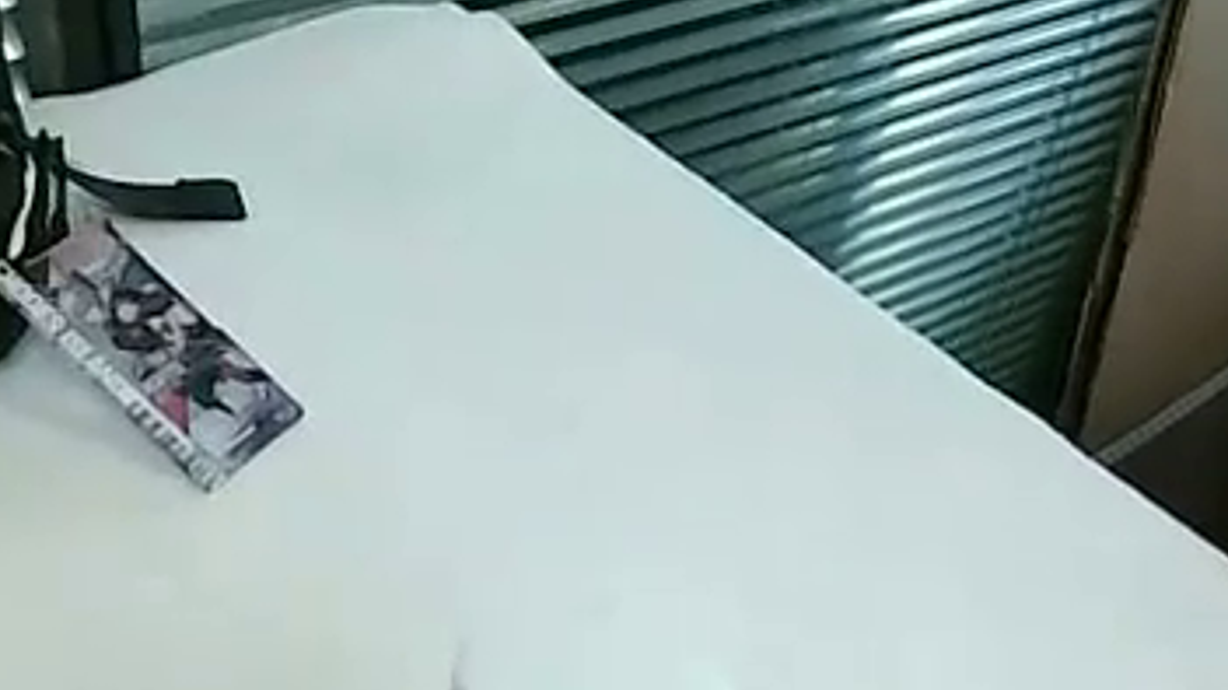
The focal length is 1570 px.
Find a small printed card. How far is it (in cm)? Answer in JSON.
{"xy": [96, 299], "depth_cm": 51.1}
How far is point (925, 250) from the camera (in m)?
1.170
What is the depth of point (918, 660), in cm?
48.2
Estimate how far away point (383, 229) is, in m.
0.617
